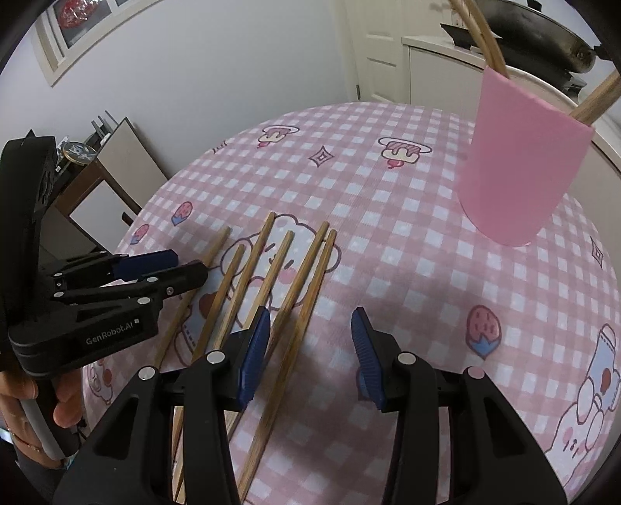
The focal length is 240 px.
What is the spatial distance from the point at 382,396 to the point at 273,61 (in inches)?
59.77

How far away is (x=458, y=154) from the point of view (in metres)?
0.182

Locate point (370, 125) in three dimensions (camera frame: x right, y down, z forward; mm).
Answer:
(68, -141, 232)

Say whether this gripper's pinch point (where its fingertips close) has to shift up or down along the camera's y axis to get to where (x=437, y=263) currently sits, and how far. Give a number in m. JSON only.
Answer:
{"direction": "up", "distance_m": 0.030}

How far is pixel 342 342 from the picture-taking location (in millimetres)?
125

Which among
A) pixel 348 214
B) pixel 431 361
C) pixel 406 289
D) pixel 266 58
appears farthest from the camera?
pixel 266 58

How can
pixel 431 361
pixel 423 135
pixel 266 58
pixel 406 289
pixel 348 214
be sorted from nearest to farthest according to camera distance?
pixel 431 361
pixel 406 289
pixel 348 214
pixel 423 135
pixel 266 58

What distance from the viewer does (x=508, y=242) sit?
0.411ft

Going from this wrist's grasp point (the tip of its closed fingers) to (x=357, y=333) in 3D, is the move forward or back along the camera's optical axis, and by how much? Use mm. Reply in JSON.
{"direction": "back", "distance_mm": 21}

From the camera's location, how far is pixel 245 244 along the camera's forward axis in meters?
0.176

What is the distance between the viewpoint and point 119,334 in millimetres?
74

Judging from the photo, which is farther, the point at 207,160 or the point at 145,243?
the point at 207,160

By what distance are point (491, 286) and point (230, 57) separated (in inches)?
57.23

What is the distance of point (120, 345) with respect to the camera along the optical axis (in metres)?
0.074

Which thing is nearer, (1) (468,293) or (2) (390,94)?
(1) (468,293)

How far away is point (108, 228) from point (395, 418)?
110.6 cm

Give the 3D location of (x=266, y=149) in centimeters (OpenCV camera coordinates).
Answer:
(-4.7, -11.5, 24.4)

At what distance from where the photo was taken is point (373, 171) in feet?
0.622

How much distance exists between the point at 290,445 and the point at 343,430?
30 millimetres

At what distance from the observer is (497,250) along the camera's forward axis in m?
0.128

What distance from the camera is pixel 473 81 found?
0.822 feet

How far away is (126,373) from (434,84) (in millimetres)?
615

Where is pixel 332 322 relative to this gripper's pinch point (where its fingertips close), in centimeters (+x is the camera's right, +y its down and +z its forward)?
(1.2, 0.2, 0.3)

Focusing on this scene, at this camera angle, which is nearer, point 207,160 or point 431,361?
point 431,361

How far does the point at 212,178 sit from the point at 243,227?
0.310 feet

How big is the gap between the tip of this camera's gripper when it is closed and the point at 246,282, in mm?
54

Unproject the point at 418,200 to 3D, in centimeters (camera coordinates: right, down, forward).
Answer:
(8.2, -4.0, 16.4)
